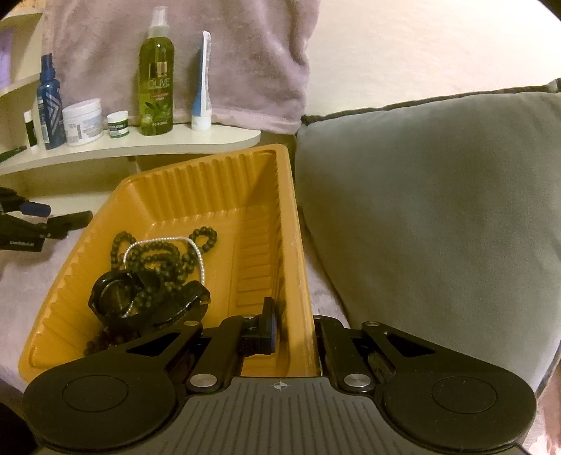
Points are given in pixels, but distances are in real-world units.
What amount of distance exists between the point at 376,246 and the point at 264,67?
273 millimetres

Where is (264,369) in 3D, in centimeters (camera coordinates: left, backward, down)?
(1.0, -15.3, 8.1)

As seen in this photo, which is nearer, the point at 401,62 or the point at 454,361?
the point at 454,361

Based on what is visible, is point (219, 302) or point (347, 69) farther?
point (347, 69)

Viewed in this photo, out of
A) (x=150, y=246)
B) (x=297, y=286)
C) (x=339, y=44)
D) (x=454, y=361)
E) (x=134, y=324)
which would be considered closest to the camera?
(x=454, y=361)

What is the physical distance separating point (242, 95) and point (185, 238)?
0.215 m

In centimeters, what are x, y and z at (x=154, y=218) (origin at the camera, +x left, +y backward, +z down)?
(14.9, -28.8, -2.5)

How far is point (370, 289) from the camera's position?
0.224m

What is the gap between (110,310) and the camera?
0.582 feet

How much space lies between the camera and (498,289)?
0.136 metres

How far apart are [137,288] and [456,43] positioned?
628 mm

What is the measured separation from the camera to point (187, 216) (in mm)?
291

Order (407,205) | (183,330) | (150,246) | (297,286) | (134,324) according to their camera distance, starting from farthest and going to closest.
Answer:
(150,246) > (407,205) > (134,324) > (297,286) > (183,330)

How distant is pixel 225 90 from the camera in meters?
0.321

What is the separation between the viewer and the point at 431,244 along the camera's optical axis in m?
0.178

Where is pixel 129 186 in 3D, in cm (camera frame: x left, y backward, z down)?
(17.4, -26.9, -6.1)

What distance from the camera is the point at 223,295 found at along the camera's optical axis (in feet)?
0.692

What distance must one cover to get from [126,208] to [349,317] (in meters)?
0.258

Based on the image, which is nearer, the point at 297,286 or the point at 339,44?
the point at 297,286

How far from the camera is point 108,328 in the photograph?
16.4 centimetres

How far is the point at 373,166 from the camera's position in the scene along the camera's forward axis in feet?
0.740

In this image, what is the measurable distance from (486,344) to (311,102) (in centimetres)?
40.3

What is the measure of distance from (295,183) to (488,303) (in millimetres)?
284
